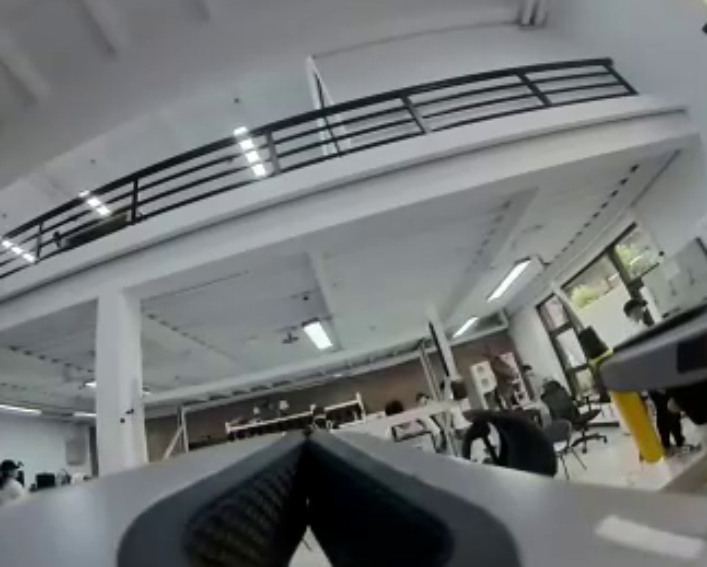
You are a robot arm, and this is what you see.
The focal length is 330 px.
farther one between the surface at x=158, y=436 and the surface at x=103, y=5	the surface at x=158, y=436
the surface at x=513, y=246 or the surface at x=425, y=206 in front	the surface at x=425, y=206
the surface at x=410, y=382 to the surface at x=513, y=246 straight line	4.10 metres
camera depth of the surface at x=530, y=60	3.42 metres
nearest pick (the surface at x=195, y=241, the surface at x=410, y=382)	the surface at x=195, y=241
